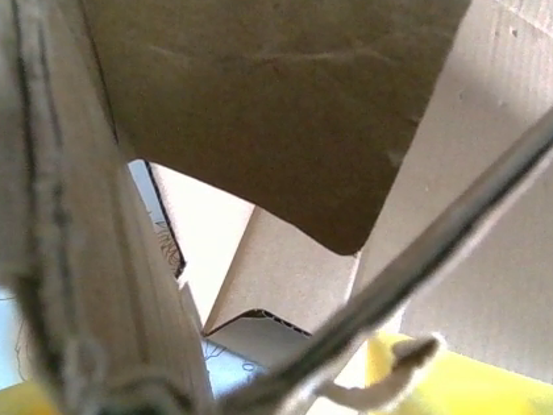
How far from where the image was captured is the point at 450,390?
7.3cm

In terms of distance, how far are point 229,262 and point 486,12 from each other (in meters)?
0.244

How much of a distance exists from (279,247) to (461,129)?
0.132 meters

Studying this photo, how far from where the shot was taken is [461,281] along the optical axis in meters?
0.242

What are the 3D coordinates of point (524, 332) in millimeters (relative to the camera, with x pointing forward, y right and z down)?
(245, 116, 58)

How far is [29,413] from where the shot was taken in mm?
71

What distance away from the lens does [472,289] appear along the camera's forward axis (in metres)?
0.243

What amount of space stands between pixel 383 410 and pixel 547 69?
30.8 cm

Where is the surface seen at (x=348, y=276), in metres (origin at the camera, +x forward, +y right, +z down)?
(0.216, 0.030, 0.028)

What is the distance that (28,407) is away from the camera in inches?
2.79

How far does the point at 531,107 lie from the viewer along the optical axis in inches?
11.94

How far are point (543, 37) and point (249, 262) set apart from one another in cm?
26.7

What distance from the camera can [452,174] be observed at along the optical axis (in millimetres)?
263

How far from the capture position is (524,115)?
298 millimetres

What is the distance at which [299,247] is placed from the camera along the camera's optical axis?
0.694ft

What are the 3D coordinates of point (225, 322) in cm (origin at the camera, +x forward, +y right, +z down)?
(18.7, -1.8, 4.1)

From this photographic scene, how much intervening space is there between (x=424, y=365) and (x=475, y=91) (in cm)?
24.6

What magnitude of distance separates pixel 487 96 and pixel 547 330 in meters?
0.129
